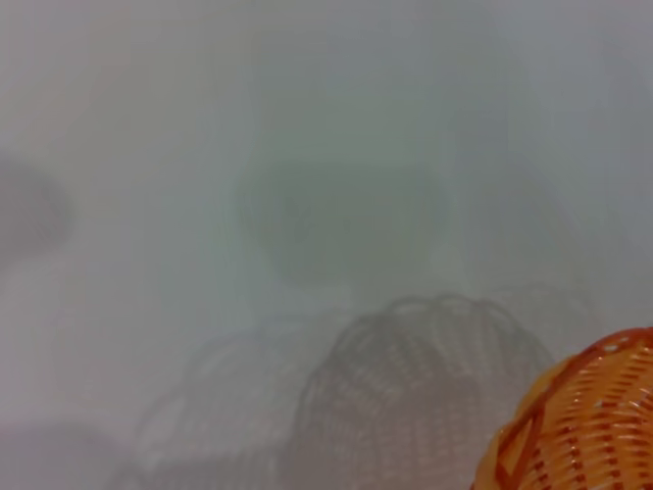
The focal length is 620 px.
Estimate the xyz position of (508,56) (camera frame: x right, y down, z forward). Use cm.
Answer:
(11.7, -11.9, 39.0)

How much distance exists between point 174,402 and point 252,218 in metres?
0.078

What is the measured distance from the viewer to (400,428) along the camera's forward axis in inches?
10.60

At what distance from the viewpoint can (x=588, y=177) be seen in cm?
40.8

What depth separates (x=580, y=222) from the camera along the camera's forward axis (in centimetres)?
39.0

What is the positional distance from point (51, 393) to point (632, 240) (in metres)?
0.372

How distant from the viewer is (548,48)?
1.377ft

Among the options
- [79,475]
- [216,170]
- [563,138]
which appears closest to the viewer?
[79,475]

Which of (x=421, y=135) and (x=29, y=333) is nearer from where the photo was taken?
(x=29, y=333)

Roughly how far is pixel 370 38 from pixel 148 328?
0.191 m

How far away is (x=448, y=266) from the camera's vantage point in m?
0.312

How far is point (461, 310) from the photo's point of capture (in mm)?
310

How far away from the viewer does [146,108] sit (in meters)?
0.238

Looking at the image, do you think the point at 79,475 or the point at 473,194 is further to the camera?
the point at 473,194

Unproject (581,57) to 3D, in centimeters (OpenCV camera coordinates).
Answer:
(18.4, -13.4, 44.2)

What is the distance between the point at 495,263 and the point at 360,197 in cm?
9.2

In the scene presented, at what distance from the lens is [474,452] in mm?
289
